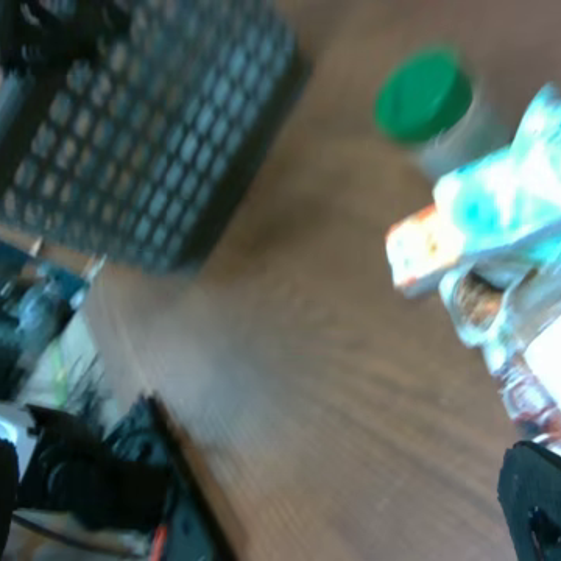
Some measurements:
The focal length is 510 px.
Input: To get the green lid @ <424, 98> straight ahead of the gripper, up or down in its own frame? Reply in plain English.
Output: For pointing at the green lid @ <424, 98>, the required vertical shift in the tool frame is up.
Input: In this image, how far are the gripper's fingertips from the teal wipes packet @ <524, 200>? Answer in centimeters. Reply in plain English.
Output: Right now, the teal wipes packet @ <524, 200> is 23.5cm from the gripper tips.
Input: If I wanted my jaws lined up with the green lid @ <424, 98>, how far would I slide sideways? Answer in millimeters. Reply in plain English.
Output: The sideways correction needed to align the end effector with the green lid @ <424, 98> is 104mm to the right.
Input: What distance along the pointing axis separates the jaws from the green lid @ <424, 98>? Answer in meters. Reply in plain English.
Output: The approach depth from the fingertips to the green lid @ <424, 98> is about 0.275m.
